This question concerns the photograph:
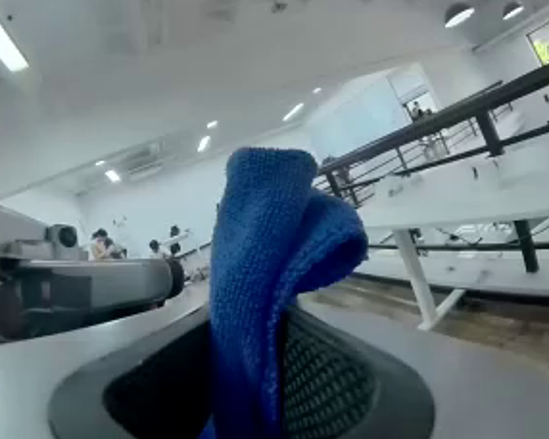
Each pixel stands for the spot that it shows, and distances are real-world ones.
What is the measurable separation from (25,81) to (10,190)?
146.0 cm

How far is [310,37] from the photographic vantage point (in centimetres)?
435.4

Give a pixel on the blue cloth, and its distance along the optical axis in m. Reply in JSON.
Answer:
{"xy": [269, 232], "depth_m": 0.101}

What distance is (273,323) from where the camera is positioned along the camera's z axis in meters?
0.102

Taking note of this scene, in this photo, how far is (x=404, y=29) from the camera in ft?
16.699

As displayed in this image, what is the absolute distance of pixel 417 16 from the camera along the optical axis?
520.7 cm

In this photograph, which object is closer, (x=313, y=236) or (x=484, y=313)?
(x=313, y=236)

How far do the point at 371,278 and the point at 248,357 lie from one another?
8.870ft

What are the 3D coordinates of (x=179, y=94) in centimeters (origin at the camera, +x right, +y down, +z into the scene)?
(-135.2, -174.9, 368.6)

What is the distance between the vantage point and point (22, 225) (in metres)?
0.176

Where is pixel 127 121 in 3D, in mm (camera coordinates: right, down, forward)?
(-1996, -1276, 3445)

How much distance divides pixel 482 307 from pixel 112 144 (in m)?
4.096

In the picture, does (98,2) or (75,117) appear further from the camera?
(75,117)

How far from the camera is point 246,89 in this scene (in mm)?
4070

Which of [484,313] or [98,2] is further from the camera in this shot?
[98,2]

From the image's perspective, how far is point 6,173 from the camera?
2.833m

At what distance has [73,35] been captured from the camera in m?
2.468

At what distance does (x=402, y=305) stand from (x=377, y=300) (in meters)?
0.288
